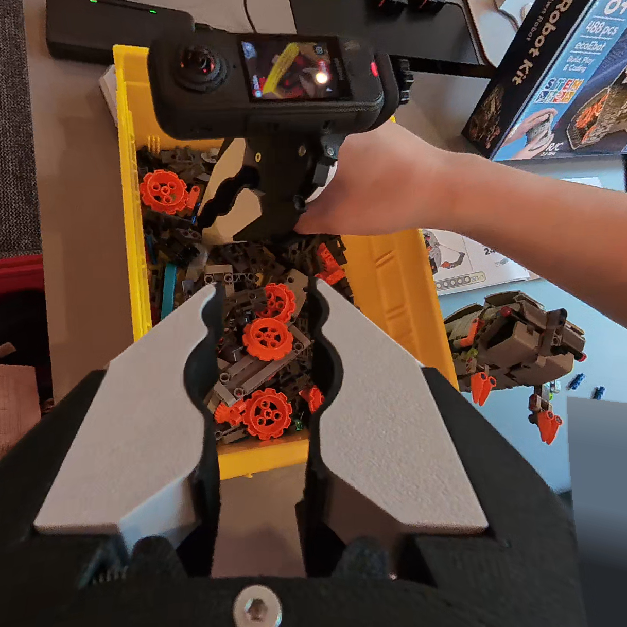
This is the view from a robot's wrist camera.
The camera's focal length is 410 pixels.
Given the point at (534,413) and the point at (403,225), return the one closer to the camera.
point at (403,225)
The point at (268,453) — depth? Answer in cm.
29.1
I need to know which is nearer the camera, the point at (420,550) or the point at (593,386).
point at (420,550)
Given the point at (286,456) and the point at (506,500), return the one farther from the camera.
point at (286,456)
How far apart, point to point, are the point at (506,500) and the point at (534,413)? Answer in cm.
31.0
